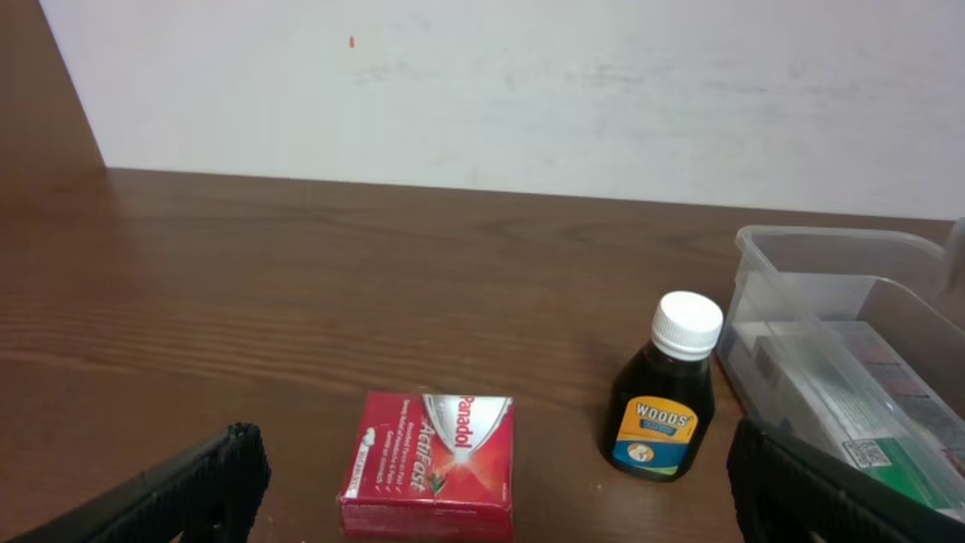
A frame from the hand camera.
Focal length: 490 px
The distance between the lens and the bottle is 24.6 cm.
The distance separating the bottle at (x=661, y=397) and the white cap at (x=688, y=319) is roughly 4.5 cm.
The true width of the bottle is 4.8 cm.
Of the white cap and the container at (x=876, y=325), the one nearer the lens is the white cap.
The estimated width of the white cap is 2.9 cm.
